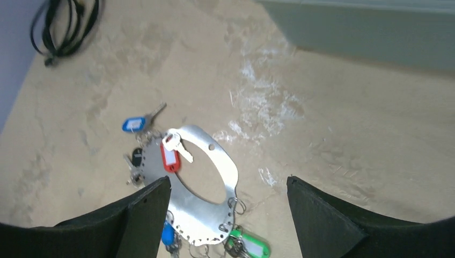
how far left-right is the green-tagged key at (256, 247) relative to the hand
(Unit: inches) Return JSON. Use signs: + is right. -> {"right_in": 1.1}
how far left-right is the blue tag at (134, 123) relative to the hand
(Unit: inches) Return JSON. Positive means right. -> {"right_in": -5.7}
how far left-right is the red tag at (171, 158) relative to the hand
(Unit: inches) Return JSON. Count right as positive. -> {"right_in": -3.1}
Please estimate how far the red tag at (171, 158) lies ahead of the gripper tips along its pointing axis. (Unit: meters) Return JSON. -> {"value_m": 0.107}
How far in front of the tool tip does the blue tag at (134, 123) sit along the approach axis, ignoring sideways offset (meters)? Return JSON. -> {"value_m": 0.168}
